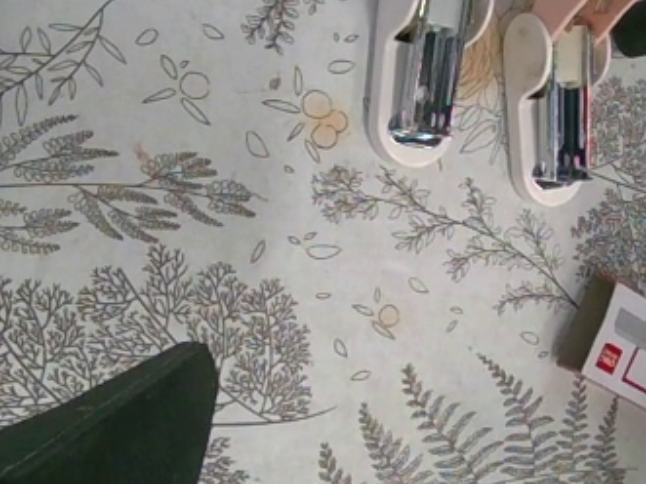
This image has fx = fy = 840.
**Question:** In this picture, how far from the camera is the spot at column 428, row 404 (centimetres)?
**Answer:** Roughly 28.7 centimetres from the viewpoint.

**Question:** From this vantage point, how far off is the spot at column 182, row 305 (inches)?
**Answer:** That's 10.0 inches.

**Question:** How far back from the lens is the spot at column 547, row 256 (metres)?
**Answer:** I'd estimate 0.299 metres.

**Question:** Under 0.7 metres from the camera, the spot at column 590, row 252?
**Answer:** Yes

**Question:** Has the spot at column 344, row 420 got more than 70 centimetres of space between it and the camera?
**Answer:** No

